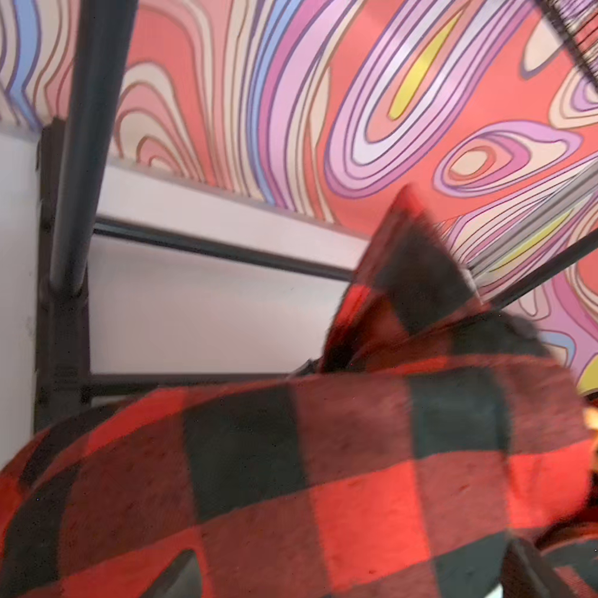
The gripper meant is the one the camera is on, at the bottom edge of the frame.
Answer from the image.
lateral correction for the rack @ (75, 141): 14.5 cm left.
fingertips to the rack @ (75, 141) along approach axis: 18.5 cm.
